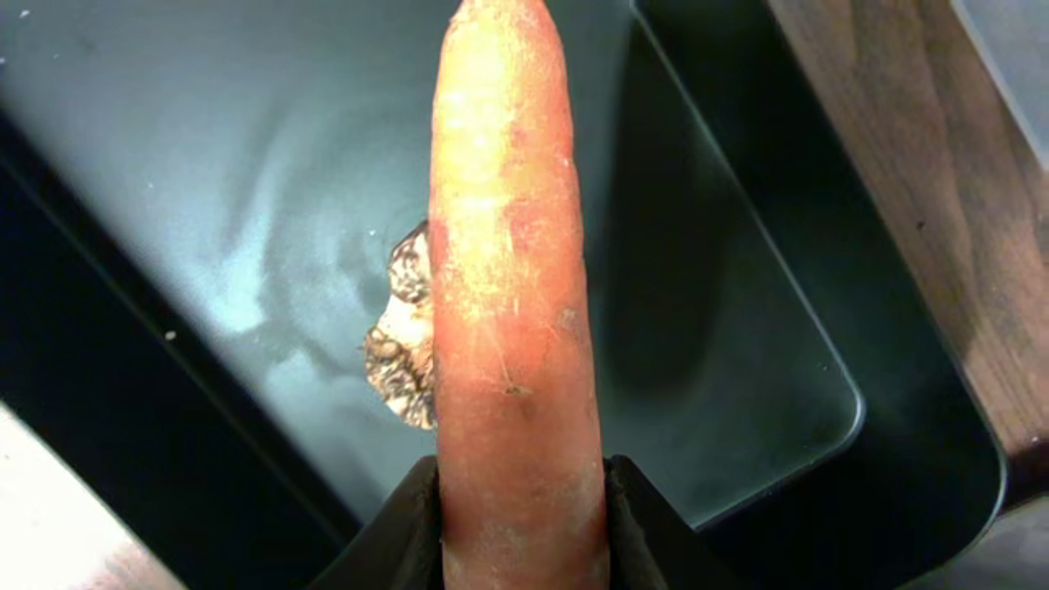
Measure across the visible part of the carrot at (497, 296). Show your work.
Real span ≈ 2.4 cm
Endpoints: (433, 300), (585, 292)
Span in the image = √((585 − 433)² + (300 − 292)²) = 152 px
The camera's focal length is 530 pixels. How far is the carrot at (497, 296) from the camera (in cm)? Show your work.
Depth = focal length × real span / span in the image = 530 × 2.4 / 152 = 8.4 cm
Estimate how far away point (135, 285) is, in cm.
15.8
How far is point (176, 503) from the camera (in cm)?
14.1
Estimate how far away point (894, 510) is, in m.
0.146
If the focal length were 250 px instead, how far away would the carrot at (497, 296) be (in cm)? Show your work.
Depth = focal length × real span / span in the image = 250 × 2.4 / 152 = 3.9 cm
